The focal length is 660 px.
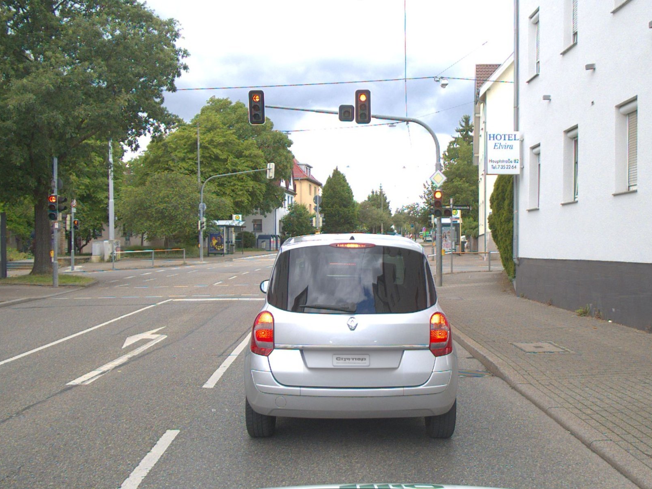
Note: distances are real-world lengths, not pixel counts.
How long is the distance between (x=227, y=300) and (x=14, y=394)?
10.4 meters

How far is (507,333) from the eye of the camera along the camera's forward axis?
33.4 ft

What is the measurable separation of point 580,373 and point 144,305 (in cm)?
1175

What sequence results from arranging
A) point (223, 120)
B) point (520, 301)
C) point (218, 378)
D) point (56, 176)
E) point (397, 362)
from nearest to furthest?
point (397, 362), point (218, 378), point (520, 301), point (56, 176), point (223, 120)

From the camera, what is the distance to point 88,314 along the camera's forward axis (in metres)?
14.4

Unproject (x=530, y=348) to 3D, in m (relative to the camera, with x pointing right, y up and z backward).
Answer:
(2.72, -1.32, -8.66)

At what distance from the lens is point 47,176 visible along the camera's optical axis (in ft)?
84.2

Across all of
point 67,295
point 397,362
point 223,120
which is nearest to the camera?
point 397,362

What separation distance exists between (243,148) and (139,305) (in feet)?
162

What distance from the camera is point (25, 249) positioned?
53.6 meters

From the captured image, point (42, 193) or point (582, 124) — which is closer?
point (582, 124)

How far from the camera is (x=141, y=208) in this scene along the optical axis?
5029 cm

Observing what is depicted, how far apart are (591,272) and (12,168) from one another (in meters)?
22.1

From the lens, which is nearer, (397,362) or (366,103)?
(397,362)

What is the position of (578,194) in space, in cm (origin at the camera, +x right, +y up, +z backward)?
(506, 95, -1297)

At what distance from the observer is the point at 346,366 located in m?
4.70

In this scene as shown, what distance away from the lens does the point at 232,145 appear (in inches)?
2516

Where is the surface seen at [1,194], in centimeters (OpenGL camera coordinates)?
(-1235, 182, -2570)

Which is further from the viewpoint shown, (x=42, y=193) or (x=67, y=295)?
(x=42, y=193)

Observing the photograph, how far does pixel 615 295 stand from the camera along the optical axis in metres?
11.0

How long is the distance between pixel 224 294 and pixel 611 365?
13385 millimetres

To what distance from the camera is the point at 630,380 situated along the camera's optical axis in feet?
22.2

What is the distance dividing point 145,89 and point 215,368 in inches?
766
